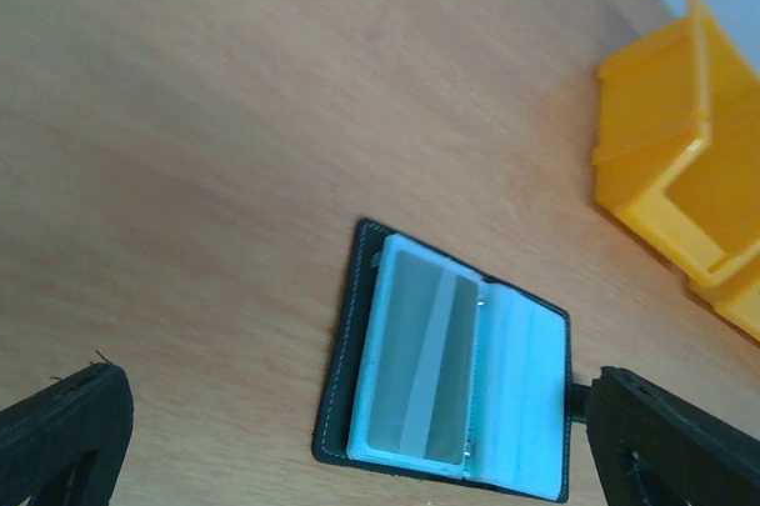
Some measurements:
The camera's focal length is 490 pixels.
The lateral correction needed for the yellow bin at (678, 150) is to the right.
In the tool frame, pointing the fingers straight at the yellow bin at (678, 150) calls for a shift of 20 cm to the right and 2 cm down.
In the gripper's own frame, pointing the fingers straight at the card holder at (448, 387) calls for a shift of 4 cm to the right and 9 cm down.
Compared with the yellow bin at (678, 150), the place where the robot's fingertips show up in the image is lower.
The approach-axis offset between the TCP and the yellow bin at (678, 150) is 23 cm.
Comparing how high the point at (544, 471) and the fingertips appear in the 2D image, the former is lower.
